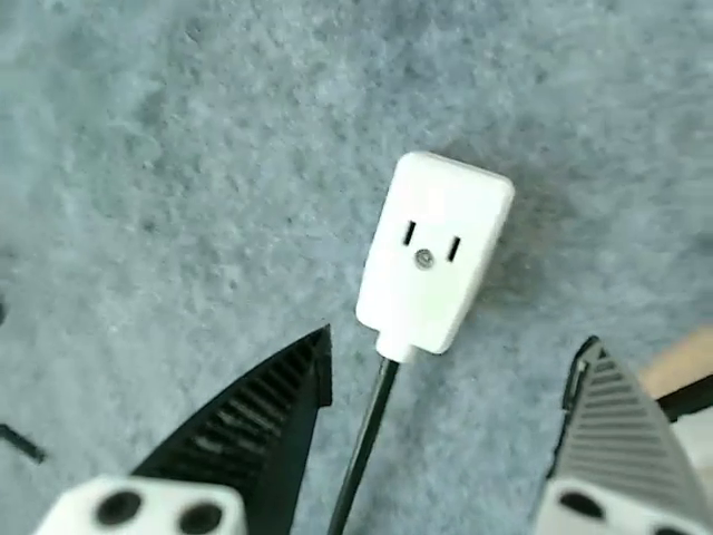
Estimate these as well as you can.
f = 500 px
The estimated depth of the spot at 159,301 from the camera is 17.5 cm.
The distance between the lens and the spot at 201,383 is 18.0 cm.
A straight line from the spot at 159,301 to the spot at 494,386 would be 11.4 cm long.
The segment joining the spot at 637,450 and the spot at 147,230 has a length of 15.0 cm.
